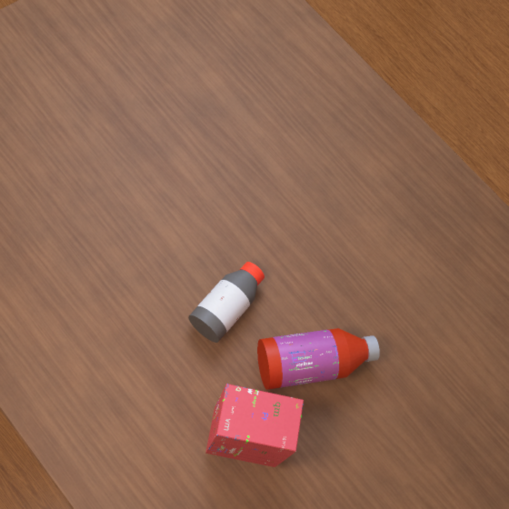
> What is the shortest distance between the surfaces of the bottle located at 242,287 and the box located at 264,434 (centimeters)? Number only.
7
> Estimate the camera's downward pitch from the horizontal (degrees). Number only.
65
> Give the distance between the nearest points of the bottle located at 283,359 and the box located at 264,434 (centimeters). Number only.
3
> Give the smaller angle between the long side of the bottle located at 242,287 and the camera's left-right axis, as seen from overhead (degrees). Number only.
52
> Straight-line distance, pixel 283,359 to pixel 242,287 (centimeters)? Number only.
10
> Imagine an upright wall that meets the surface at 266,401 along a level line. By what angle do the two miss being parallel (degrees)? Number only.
90
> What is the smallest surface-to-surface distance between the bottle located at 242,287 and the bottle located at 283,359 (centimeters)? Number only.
4
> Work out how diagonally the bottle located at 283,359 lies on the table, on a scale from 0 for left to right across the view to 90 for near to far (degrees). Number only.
11
